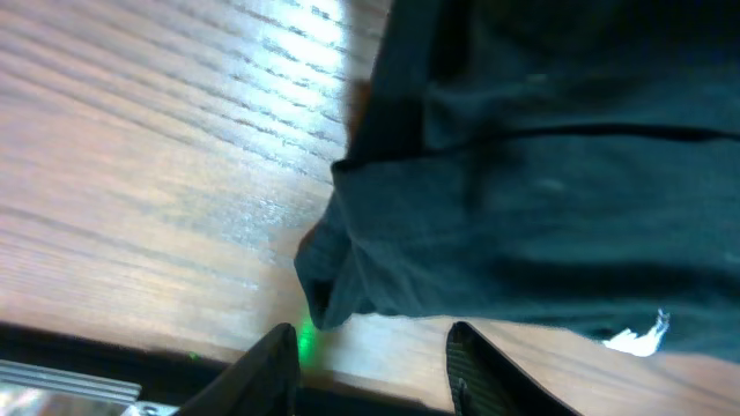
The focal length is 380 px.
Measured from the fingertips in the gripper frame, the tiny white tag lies 10.1 cm to the right, 3.8 cm down and 3.5 cm forward.
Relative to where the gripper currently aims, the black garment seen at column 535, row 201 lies 4.8 cm to the right and 2.6 cm up.
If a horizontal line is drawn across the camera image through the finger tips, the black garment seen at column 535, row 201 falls above it.
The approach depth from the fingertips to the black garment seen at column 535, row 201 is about 2.8 cm.
